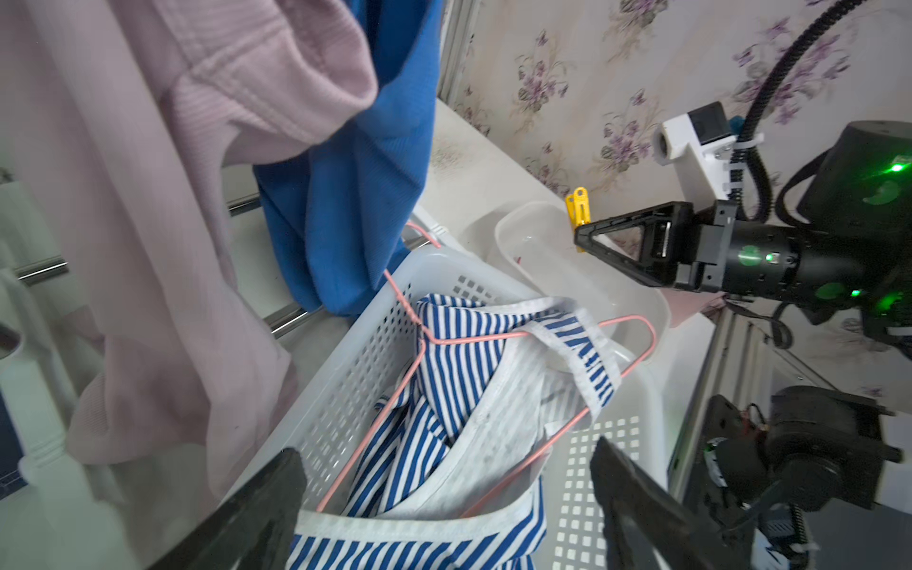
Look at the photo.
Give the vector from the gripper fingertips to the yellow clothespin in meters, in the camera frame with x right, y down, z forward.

0.115, -0.120, 0.195

